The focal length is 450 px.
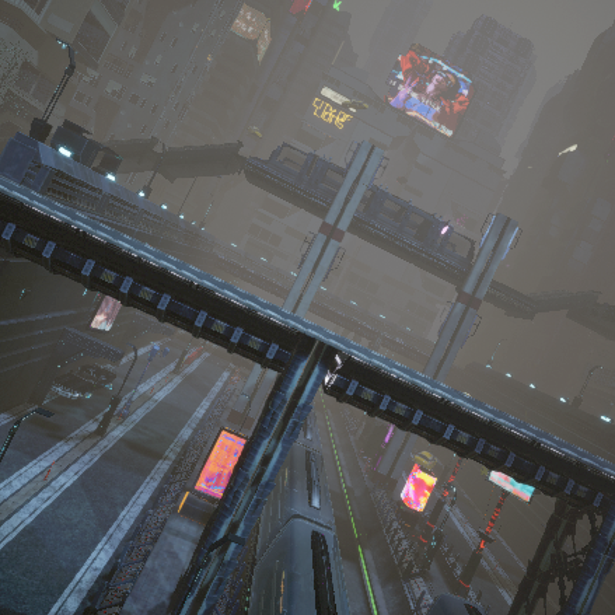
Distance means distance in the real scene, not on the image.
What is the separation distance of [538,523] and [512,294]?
20.1 metres

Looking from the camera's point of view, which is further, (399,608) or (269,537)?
(399,608)

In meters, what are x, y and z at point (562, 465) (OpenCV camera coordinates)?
(9.74, 6.00, 16.46)

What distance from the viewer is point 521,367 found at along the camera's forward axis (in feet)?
247

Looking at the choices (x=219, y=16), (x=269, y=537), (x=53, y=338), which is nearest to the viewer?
(x=269, y=537)

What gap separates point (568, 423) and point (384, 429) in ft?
57.8

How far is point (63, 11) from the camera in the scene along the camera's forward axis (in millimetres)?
42134

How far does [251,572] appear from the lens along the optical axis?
788 inches

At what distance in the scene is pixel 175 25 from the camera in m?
59.1

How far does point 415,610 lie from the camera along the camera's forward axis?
24.8m

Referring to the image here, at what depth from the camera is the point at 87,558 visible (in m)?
19.3

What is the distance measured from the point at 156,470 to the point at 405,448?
72.5 feet

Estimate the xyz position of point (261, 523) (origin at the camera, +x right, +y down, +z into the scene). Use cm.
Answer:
(-210, 1042, 2265)

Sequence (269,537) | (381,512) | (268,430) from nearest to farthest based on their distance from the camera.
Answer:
(268,430), (269,537), (381,512)

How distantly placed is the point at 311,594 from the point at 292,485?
7.01 meters

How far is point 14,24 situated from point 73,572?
46.4 metres

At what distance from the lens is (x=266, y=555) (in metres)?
18.8

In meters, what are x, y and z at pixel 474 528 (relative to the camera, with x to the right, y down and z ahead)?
(15.49, 20.27, 40.91)

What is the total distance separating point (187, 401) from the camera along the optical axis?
40.4 meters

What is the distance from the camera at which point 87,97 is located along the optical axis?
59418 millimetres

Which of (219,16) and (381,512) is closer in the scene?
(381,512)

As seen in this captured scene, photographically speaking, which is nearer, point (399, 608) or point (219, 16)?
point (399, 608)

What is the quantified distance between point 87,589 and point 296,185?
3101 cm
